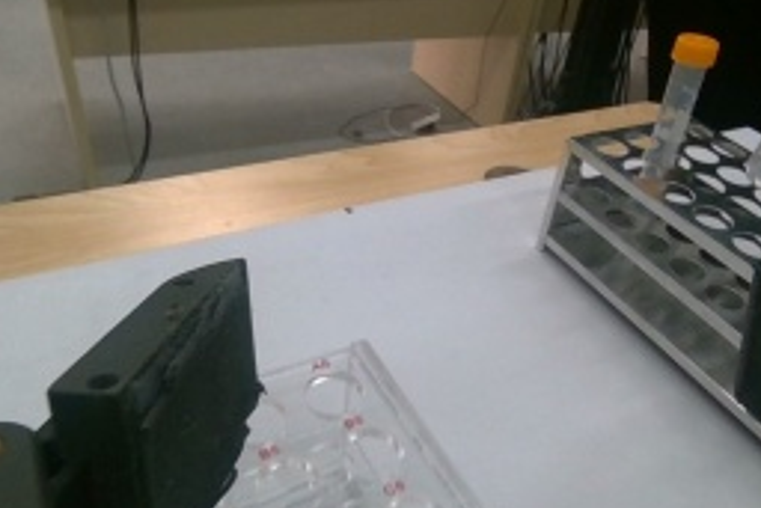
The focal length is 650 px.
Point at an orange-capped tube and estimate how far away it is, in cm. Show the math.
Location: (697, 49)
Endpoints: (654, 176), (701, 35)
Span in the image = sqrt((701 - 654)**2 + (176 - 35)**2) = 149 px
True span ~ 7.8 cm
Distance from the camera = focal length * true span / span in the image = 650 * 7.8 / 149 = 34.0 cm
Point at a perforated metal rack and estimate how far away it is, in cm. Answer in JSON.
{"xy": [664, 239], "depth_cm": 32.5}
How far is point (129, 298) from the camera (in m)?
0.31
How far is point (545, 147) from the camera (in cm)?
53.8
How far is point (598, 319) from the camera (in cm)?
34.4
